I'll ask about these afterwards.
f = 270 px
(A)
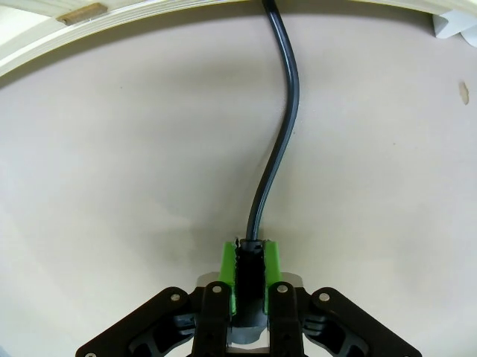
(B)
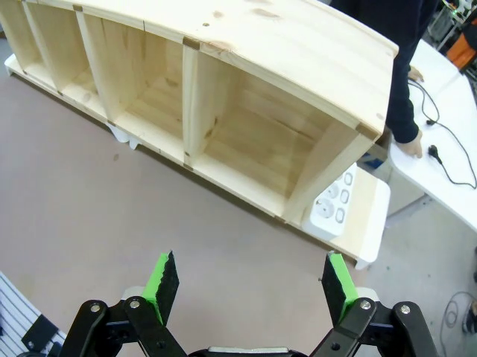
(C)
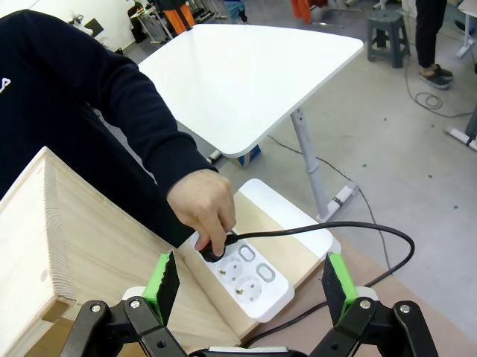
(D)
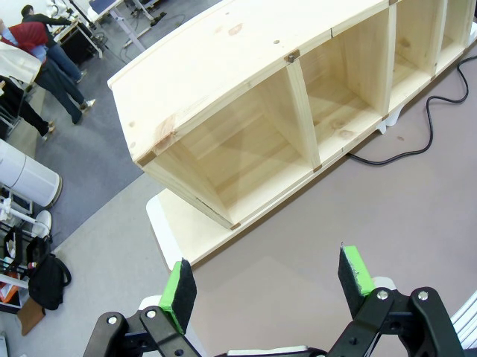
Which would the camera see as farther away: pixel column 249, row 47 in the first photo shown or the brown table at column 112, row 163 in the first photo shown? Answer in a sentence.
Looking at pixel column 249, row 47 in the first photo shown and the brown table at column 112, row 163 in the first photo shown, the one further back is the brown table at column 112, row 163 in the first photo shown.

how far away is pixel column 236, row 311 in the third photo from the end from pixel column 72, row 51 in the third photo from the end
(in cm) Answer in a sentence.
Pixel column 72, row 51 in the third photo from the end and pixel column 236, row 311 in the third photo from the end are 64.0 cm apart.

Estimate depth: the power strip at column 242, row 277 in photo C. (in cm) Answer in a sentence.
From where the picture was taken, the power strip at column 242, row 277 in photo C is about 35.9 cm away.

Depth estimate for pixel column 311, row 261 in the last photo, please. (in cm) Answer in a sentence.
The camera depth at pixel column 311, row 261 in the last photo is 49.2 cm.

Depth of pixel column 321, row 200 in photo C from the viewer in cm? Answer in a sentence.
As far as I can tell, pixel column 321, row 200 in photo C is 127.6 cm from the camera.

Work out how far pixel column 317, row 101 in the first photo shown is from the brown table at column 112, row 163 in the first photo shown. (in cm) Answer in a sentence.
The brown table at column 112, row 163 in the first photo shown lies at a distance from pixel column 317, row 101 in the first photo shown of about 12.8 cm.

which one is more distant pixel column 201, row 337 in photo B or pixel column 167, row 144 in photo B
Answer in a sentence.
Ranking pixel column 201, row 337 in photo B and pixel column 167, row 144 in photo B by depth, the farther comes out as pixel column 167, row 144 in photo B.

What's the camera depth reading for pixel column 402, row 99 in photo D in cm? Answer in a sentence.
Looking through the camera, pixel column 402, row 99 in photo D is about 47.9 cm away.

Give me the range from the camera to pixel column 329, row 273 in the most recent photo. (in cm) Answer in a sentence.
Pixel column 329, row 273 in the most recent photo sits 46.9 cm from the camera.

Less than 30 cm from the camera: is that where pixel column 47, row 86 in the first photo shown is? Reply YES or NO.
YES

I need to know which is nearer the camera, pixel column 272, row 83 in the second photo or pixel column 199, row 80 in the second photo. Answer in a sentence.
Measured from the camera, the closer of pixel column 272, row 83 in the second photo and pixel column 199, row 80 in the second photo is pixel column 272, row 83 in the second photo.

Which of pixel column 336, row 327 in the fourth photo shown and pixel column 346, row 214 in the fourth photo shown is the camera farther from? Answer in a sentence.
Of pixel column 336, row 327 in the fourth photo shown and pixel column 346, row 214 in the fourth photo shown, the more distant from the viewpoint is pixel column 346, row 214 in the fourth photo shown.

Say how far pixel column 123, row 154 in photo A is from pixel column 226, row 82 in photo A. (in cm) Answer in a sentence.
The vector from pixel column 123, row 154 in photo A to pixel column 226, row 82 in photo A has a length of 7.6 cm.

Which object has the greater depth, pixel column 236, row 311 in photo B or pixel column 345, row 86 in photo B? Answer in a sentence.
For pixel column 236, row 311 in photo B versus pixel column 345, row 86 in photo B, the deeper object is pixel column 236, row 311 in photo B.

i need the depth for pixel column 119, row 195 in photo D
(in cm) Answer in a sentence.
Relative to the camera, pixel column 119, row 195 in photo D sits at a depth of 199.9 cm.

